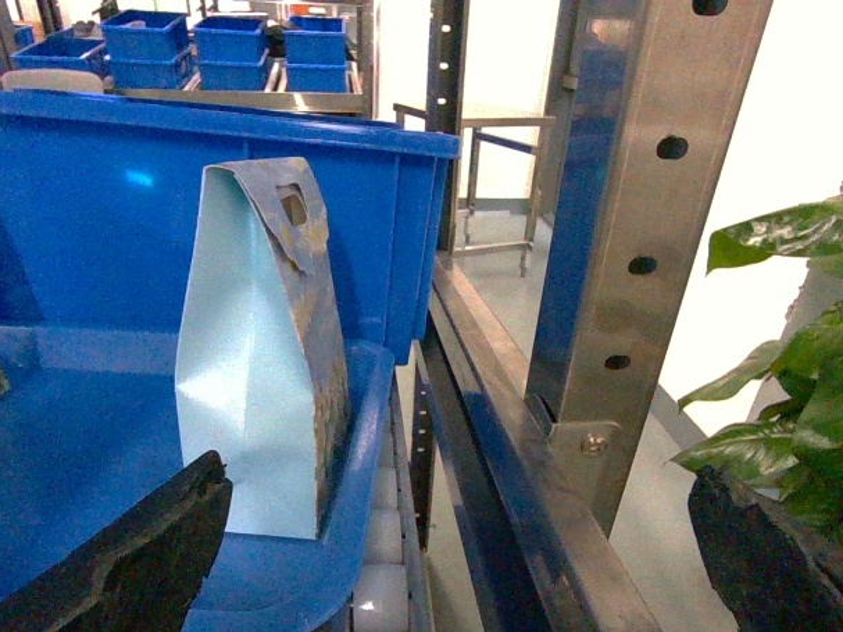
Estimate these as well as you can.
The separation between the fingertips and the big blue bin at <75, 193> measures 0.375 m.
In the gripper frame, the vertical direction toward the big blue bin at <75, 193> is down.
